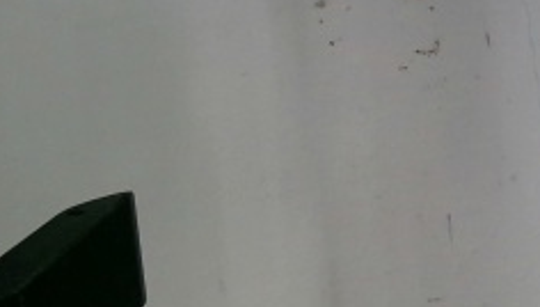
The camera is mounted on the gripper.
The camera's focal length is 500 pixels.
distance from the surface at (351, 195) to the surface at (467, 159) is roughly 2.6 in
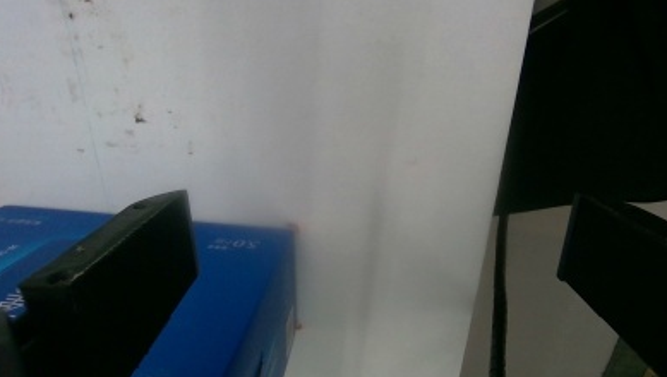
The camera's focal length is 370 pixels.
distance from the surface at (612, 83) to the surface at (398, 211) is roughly 9.3 in
